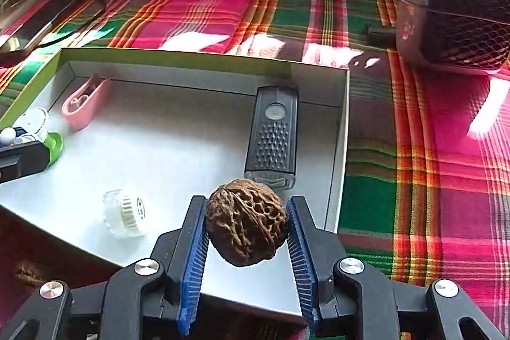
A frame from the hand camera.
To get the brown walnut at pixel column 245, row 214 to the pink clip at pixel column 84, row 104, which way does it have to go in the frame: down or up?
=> Up.
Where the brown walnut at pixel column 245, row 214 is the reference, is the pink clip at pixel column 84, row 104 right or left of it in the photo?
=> Left.
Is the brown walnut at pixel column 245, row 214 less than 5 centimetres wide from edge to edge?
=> Yes.
